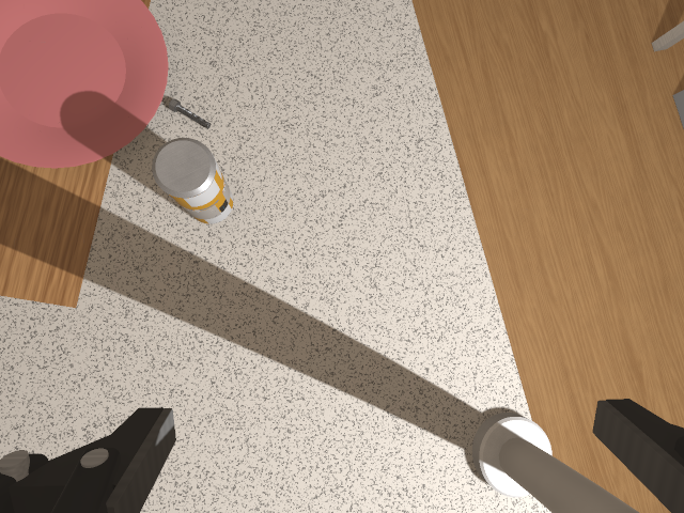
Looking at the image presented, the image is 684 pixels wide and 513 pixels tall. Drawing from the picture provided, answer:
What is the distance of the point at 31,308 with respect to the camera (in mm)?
430

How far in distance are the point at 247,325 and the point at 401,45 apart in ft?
1.319

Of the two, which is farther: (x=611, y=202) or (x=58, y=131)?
(x=611, y=202)

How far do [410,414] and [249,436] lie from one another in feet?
0.617

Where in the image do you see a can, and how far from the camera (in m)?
(192, 180), 0.338 m

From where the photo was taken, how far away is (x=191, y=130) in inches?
18.68

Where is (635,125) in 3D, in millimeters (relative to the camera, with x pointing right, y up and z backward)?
(1178, 526, -1668)

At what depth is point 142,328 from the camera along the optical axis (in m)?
0.445

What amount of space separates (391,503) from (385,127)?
448 mm

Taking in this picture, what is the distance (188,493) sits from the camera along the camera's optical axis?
17.17 inches

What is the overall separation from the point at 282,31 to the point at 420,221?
29.3cm

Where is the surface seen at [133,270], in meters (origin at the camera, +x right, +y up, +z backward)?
(-0.236, -0.016, -0.450)

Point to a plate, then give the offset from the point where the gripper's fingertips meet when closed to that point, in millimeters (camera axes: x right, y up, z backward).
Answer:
(52,76), offset (-342, 246, -354)

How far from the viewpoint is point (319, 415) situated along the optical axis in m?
0.465

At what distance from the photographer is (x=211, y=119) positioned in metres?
0.479

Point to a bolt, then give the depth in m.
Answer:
(177, 107), 0.465 m

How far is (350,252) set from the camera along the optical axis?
488 mm

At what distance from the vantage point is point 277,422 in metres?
0.457
